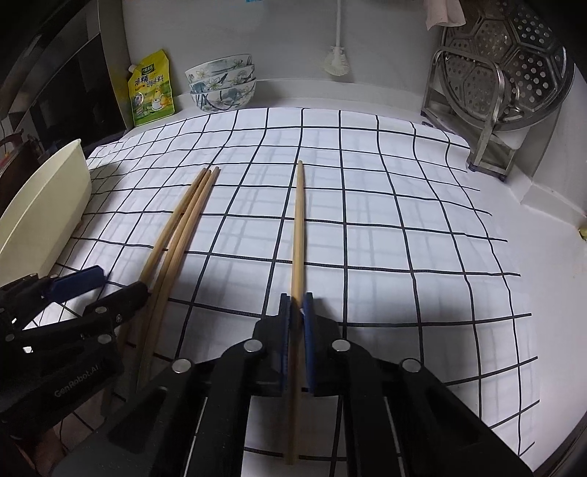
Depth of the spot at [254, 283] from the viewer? ~5.5 inches
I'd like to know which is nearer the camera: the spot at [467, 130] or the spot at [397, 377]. the spot at [397, 377]
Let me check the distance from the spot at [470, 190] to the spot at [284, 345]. ~10.1 inches
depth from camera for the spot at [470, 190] ~7.6 inches
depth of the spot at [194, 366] ~2.5 inches
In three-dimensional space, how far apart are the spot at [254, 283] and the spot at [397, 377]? ~3.9 inches
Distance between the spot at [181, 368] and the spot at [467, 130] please ~18.5 inches
